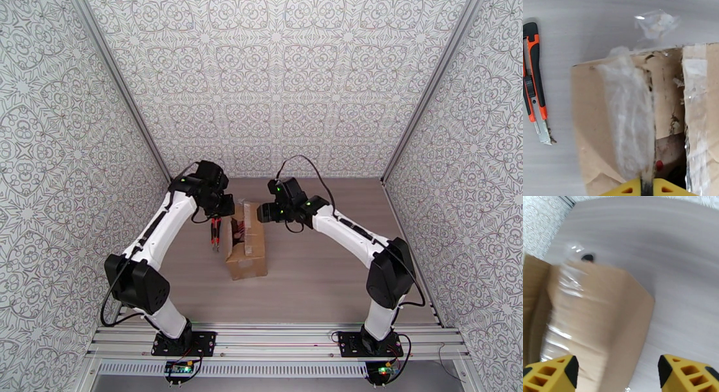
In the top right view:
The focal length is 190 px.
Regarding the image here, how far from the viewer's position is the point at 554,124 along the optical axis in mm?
284

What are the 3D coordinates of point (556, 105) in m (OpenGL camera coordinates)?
(-0.099, -0.011, -0.282)

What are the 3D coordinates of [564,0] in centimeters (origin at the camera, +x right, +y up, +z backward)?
(-9.4, 15.0, -26.3)

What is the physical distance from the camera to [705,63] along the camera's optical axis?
13.5 cm

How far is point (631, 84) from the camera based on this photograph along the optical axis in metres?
0.09

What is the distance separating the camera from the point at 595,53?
28.4 cm

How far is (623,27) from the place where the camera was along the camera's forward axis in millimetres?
287

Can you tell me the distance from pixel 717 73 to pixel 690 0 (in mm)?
231

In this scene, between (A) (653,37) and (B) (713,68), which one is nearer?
(B) (713,68)

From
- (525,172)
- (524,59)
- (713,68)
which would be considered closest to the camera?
(713,68)

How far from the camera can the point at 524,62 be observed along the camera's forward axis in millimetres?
256

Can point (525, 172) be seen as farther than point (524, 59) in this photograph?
Yes

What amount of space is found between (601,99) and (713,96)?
0.09 metres

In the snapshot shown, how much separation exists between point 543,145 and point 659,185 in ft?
0.83

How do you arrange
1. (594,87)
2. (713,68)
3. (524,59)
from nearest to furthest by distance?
(594,87), (713,68), (524,59)

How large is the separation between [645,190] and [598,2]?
0.910ft

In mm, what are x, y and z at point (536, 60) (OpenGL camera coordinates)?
(-125, 53, -256)

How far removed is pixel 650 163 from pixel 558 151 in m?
0.24

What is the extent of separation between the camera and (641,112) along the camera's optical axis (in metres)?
0.08

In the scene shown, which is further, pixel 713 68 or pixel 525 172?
pixel 525 172

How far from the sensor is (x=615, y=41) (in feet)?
0.94

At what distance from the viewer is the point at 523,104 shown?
271 millimetres

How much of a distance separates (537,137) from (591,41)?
6.81 inches
